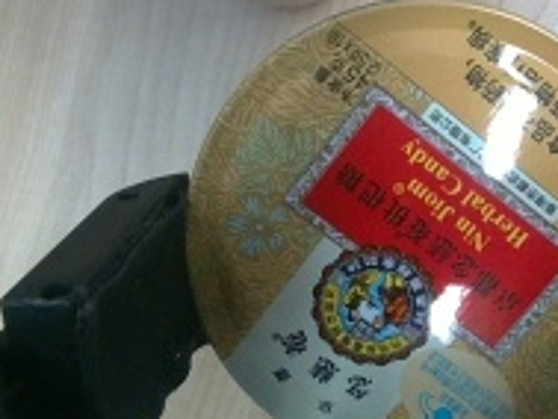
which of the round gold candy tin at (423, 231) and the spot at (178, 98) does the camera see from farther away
the spot at (178, 98)
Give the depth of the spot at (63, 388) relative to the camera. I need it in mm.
around 71 millimetres
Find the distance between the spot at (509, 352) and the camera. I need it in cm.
around 8.8 centimetres
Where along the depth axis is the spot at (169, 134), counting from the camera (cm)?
around 24.5 centimetres
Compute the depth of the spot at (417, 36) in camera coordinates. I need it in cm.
around 8.3 centimetres
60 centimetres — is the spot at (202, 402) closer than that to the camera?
yep
